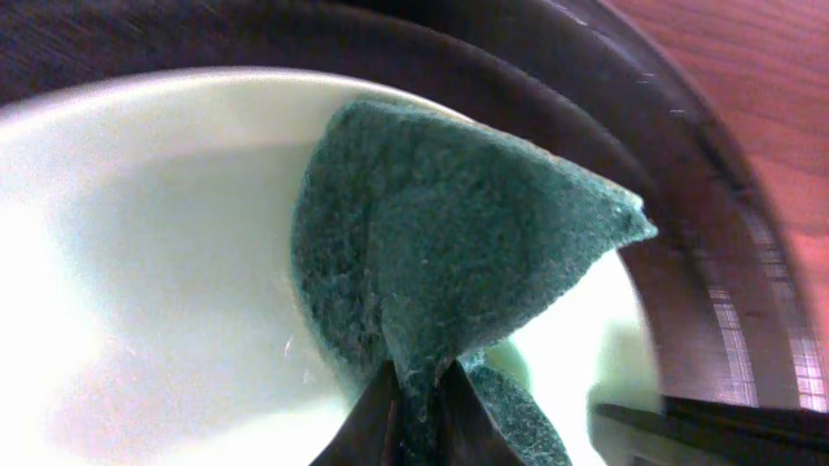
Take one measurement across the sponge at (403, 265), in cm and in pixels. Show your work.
Actual size ~ 7.4 cm
Endpoints: (326, 345), (526, 142)
Size in the image = sqrt((526 - 326)**2 + (345 - 142)**2) = 285 px
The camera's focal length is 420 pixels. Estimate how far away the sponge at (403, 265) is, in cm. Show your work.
Depth = focal length * actual size / size in the image = 420 * 7.4 / 285 = 10.9 cm
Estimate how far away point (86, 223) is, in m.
0.084
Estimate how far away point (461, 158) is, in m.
0.105
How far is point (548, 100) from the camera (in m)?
0.122
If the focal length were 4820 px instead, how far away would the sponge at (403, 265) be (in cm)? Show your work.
Depth = focal length * actual size / size in the image = 4820 * 7.4 / 285 = 125.2 cm
